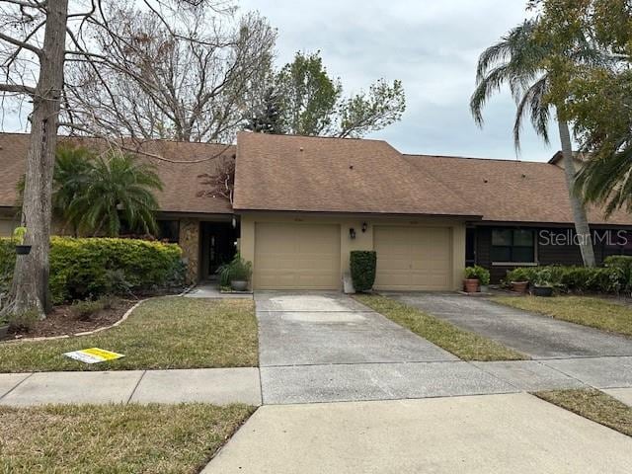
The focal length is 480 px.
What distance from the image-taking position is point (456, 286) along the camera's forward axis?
14.9 meters

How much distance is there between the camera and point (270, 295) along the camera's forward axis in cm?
1276

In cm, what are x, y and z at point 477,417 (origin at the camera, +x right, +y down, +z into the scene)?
(143, 159, 422)

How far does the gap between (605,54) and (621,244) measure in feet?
28.2

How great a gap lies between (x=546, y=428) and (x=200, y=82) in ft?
61.6

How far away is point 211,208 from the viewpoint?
1448cm

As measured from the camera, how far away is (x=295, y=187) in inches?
589

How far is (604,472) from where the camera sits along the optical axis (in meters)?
3.23

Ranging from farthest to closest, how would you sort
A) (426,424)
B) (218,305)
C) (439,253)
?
(439,253)
(218,305)
(426,424)

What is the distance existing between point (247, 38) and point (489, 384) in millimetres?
20206

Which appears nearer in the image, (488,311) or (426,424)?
(426,424)

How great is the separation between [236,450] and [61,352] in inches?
148

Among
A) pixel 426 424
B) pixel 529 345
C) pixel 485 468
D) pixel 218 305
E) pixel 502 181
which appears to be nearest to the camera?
pixel 485 468

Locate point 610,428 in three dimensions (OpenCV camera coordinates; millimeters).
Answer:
(2472, 1603, 4000)

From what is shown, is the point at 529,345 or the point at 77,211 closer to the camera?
the point at 529,345

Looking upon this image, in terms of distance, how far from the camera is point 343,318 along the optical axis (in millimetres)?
9508

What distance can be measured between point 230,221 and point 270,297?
4053 mm

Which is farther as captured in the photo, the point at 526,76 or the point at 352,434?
the point at 526,76

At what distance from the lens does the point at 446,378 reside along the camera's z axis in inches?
212

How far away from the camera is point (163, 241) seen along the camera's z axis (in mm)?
13828

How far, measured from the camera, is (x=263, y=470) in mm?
3188

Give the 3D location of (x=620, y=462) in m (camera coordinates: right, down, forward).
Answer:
(2.16, 1.60, 3.38)

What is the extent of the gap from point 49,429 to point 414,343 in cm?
501
